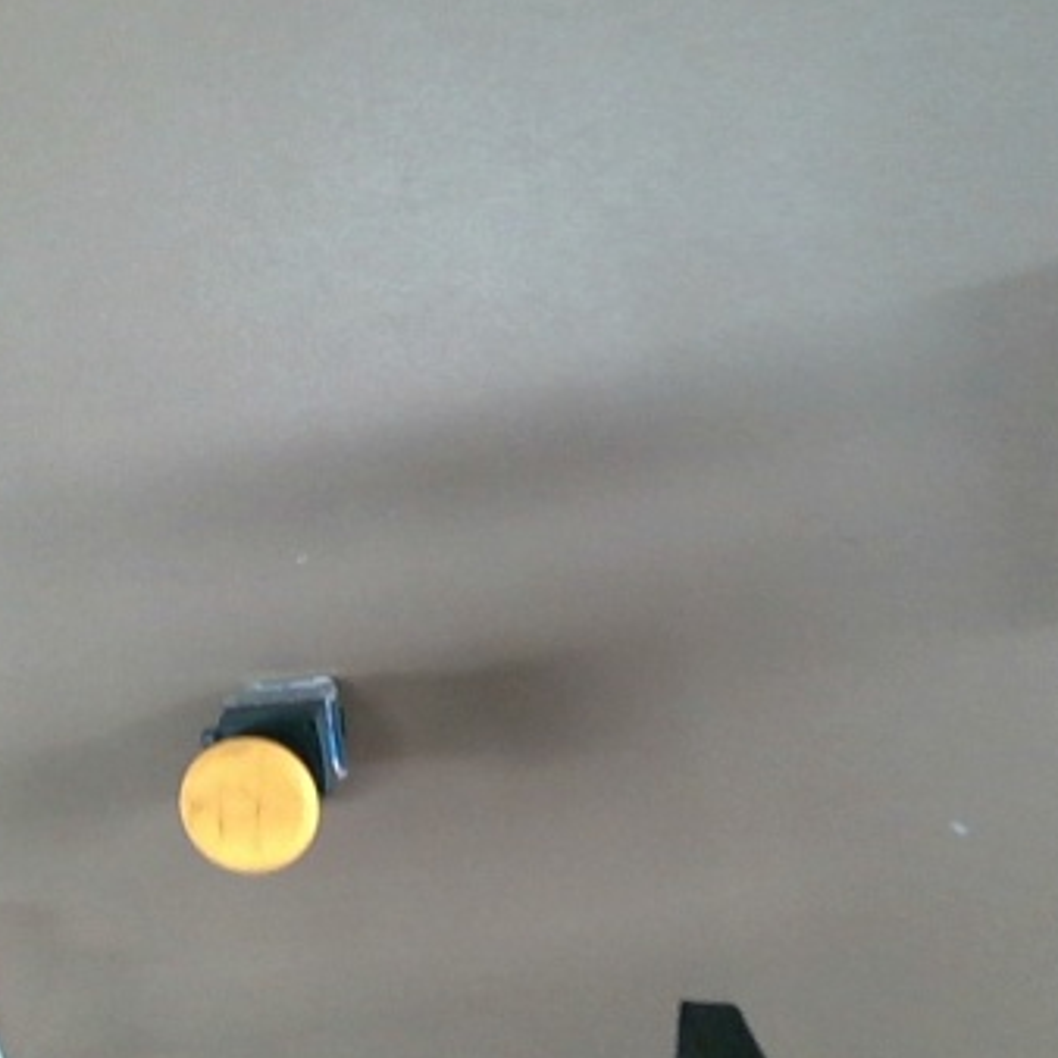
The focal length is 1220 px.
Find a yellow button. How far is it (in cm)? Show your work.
Location: (248, 790)
Endpoints: (179, 804), (317, 804)
Size in pixels = 317 - 179 = 138 px
Actual size ~ 3.9 cm
Distance from the camera = focal length * actual size / size in pixels = 1220 * 3.9 / 138 = 34.5 cm
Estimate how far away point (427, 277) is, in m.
0.379
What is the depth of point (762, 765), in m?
0.404
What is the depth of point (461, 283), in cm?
37.8
